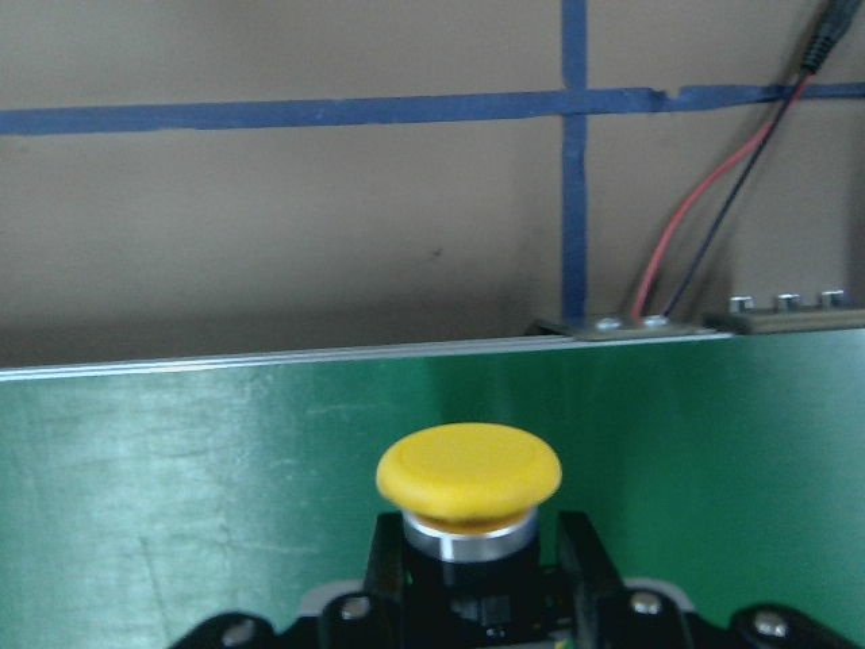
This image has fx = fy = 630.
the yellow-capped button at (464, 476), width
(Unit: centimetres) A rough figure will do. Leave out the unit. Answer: 4
